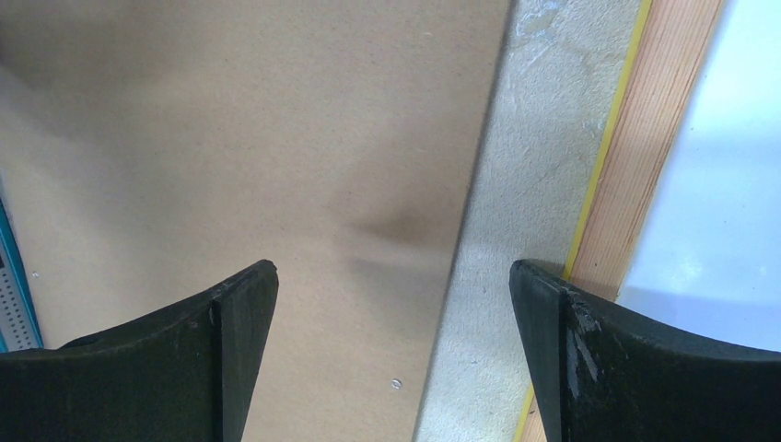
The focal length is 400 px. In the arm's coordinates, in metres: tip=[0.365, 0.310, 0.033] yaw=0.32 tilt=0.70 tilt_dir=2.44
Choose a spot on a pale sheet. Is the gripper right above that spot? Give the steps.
Pale sheet: at (728, 166)
Going straight down, the gripper lands at: (412, 251)
Gap right in the image ≈ 0.099 m
Gap up in the image ≈ 0.042 m
Image right, in the arm's axes = (cos(yaw), sin(yaw)) = (cos(0.32), sin(0.32)) = (0.949, 0.315)
Image up, in the arm's axes = (-sin(yaw), cos(yaw)) = (-0.315, 0.949)
Move = gap right * image right + gap up * image up = 0.099 * (0.949, 0.315) + 0.042 * (-0.315, 0.949) = (0.081, 0.071) m
Goal = tip + move = (0.365, 0.310) + (0.081, 0.071) = (0.446, 0.381) m
Distance to move = sqrt(0.081^2 + 0.071^2) = 0.108 m
Lined up (within 0.02 m)? 0.108 >= 0.02, so no
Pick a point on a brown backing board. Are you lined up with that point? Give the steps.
Brown backing board: at (229, 121)
Going straight down, the gripper lands at: (412, 251)
Gap right in the image ≈ -0.087 m
Gap up in the image ≈ 0.052 m
Image right, in the arm's axes = (cos(yaw), sin(yaw)) = (cos(0.32), sin(0.32)) = (0.949, 0.315)
Image up, in the arm's axes = (-sin(yaw), cos(yaw)) = (-0.315, 0.949)
Move = gap right * image right + gap up * image up = -0.087 * (0.949, 0.315) + 0.052 * (-0.315, 0.949) = (-0.099, 0.022) m
Goal = tip + move = (0.365, 0.310) + (-0.099, 0.022) = (0.266, 0.332) m
Distance to move = sqrt((-0.099)^2 + 0.022^2) = 0.101 m
Lined up (within 0.02 m)? 0.101 >= 0.02, so no
